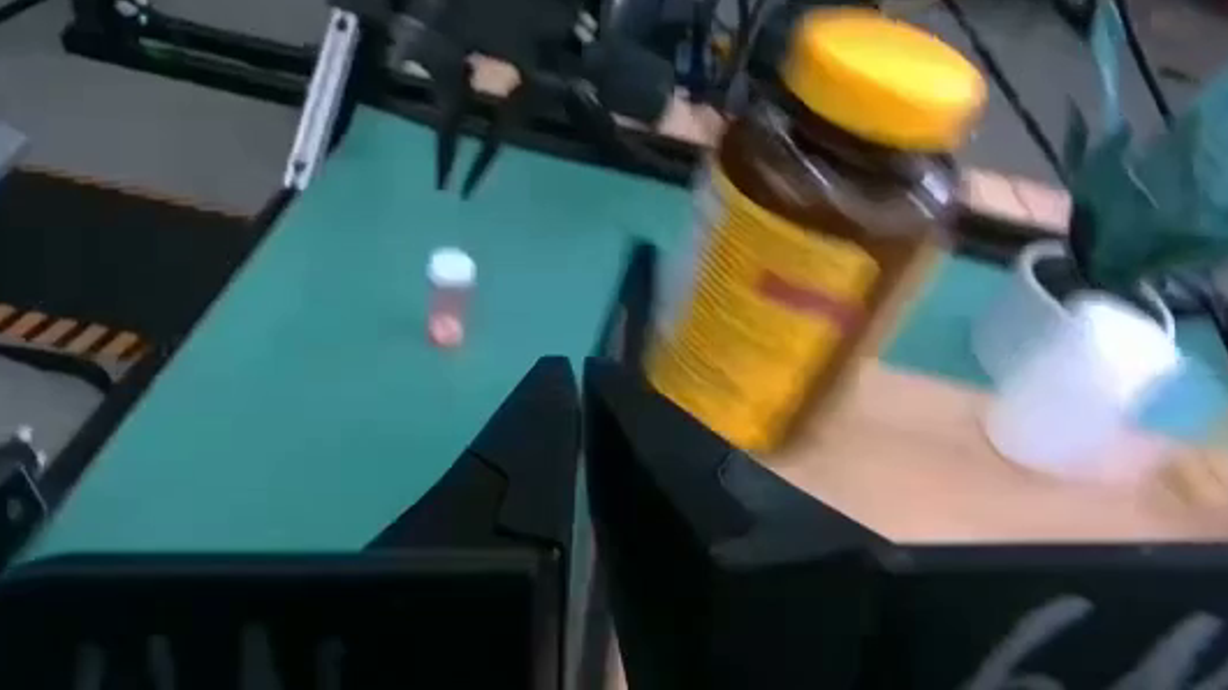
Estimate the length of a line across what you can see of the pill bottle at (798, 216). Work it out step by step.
Physical size ~ 6.7 cm
Edge pixels: (711, 159), (912, 291)
Size in the image = sqrt((912 - 711)**2 + (291 - 159)**2) = 240 px
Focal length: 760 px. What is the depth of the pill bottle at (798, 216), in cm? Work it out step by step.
Distance = focal length * physical size / size in the image = 760 * 6.7 / 240 = 21.2 cm
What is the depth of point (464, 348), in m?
0.47
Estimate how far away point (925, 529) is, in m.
0.24
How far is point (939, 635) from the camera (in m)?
0.04
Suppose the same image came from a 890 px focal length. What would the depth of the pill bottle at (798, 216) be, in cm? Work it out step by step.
Distance = focal length * physical size / size in the image = 890 * 6.7 / 240 = 24.8 cm
